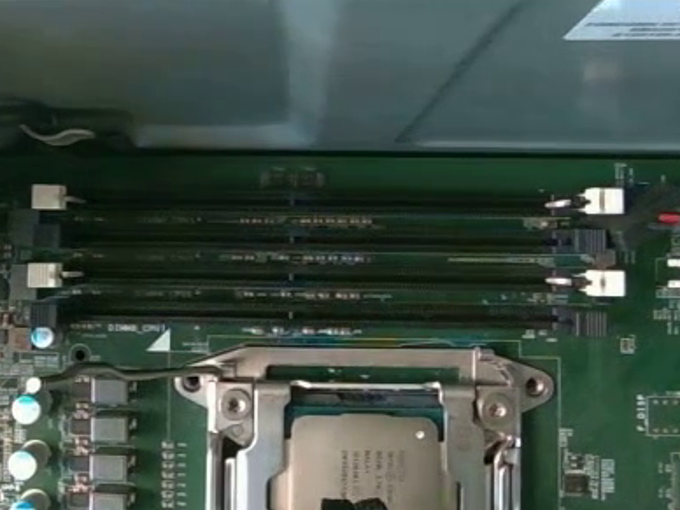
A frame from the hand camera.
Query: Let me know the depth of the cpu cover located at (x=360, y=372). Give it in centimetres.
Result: 19.4
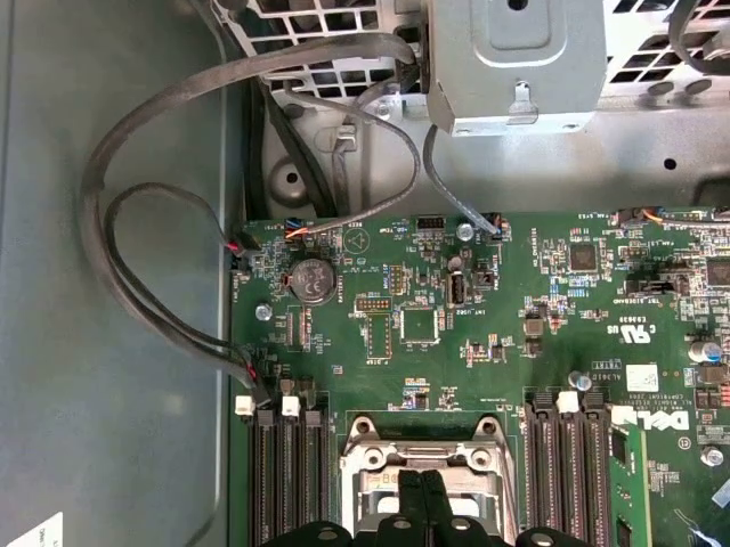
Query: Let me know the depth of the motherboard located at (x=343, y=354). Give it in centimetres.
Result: 20.9
